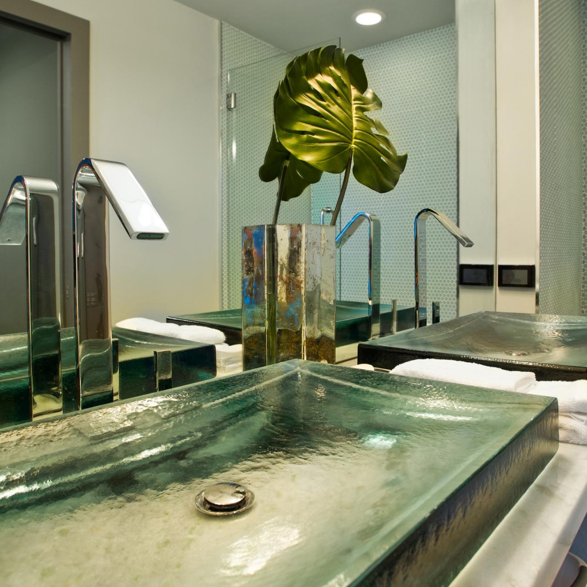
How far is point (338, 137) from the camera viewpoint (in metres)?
1.03

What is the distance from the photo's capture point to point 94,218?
1.89 ft

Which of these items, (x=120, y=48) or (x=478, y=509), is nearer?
(x=478, y=509)

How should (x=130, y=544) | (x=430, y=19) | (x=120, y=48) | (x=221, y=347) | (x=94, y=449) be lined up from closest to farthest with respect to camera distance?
(x=130, y=544) → (x=94, y=449) → (x=221, y=347) → (x=120, y=48) → (x=430, y=19)

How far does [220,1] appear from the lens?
2.02 m

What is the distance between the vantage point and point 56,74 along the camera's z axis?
1553mm

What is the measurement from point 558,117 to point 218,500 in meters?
2.00

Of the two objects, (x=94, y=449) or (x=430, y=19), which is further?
(x=430, y=19)

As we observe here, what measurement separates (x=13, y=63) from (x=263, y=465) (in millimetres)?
1252

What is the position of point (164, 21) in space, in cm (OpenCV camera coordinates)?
(-46, -98, 188)

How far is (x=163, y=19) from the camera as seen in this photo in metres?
1.87

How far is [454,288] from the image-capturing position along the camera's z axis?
7.30ft

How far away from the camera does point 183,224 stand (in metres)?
1.94

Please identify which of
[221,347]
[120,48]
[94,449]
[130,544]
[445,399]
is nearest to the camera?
[130,544]

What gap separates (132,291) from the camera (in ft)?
5.12

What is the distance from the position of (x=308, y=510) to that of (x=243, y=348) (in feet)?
1.62

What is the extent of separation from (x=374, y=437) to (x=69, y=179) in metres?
1.21

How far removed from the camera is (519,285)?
1.84 meters

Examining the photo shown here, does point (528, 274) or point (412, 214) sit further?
point (412, 214)

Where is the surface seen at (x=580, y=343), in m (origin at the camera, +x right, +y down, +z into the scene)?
(0.60, 0.10, 1.08)

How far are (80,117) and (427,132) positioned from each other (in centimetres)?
148

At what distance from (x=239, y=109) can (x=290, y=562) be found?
6.24 ft

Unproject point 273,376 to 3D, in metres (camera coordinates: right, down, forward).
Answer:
(-0.03, 0.12, 0.77)
